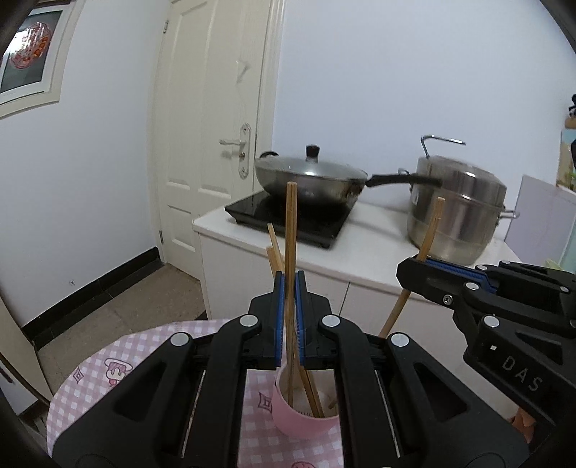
<question>Along the viewing direction, how far away is the induction hob near (316, 225)?</question>
<answer>49.7 cm</answer>
<question>Which is closer: the white door near (215, 107), the steel steamer pot near (457, 216)?</question>
<answer>The steel steamer pot</answer>
<question>What distance separates the surface at (170, 258) from the camera?</question>
<answer>153.0 cm</answer>
<question>How far from the camera would you say the lidded wok near (309, 176) is?</question>
<answer>47.7 cm</answer>
<question>What depth does the camera see the surface at (135, 197) at?</question>
<answer>128.3 cm</answer>
<question>Along the viewing direction, how far away is the surface at (468, 212)?</question>
<answer>37.7 cm</answer>
<question>If you stretched a string from the induction hob near (316, 225) straight to the surface at (468, 212), how long would it be?</question>
<answer>35.7 cm</answer>
<question>I need to know which is nearer the camera, the surface at (132, 207) or the surface at (201, 138).</question>
<answer>The surface at (201, 138)</answer>
